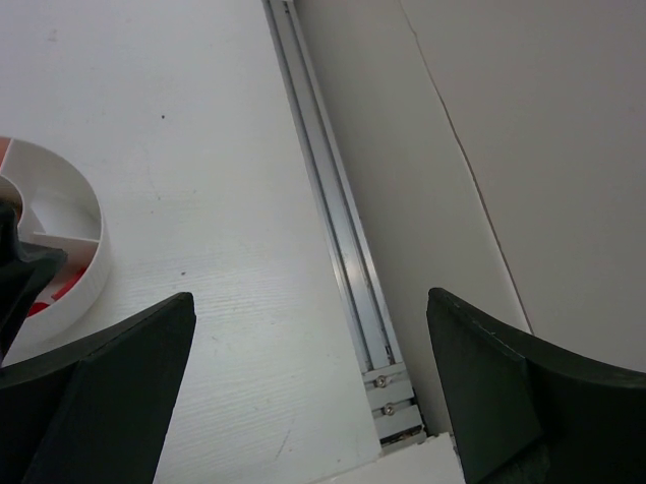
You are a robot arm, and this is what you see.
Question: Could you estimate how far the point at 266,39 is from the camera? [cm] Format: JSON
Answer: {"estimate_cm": 57.0}

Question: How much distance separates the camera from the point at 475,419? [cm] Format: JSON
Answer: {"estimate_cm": 10.1}

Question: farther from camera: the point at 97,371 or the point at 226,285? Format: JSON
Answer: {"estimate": "point at 226,285"}

